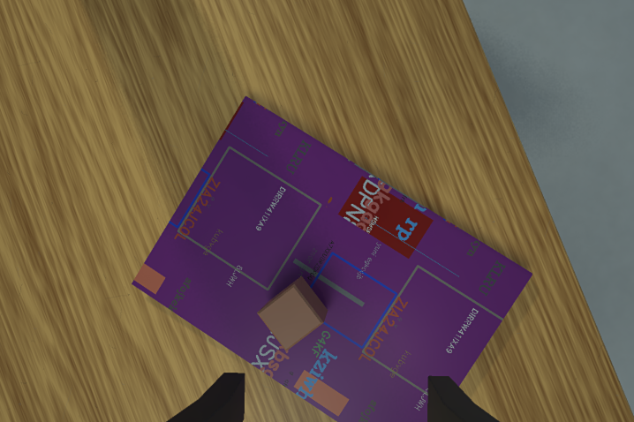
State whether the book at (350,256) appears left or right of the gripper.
right
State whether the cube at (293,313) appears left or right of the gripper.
left
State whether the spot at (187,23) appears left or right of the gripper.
left
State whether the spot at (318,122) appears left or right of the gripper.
left
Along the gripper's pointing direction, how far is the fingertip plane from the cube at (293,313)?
108 mm
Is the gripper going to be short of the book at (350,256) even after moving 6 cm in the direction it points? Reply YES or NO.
YES
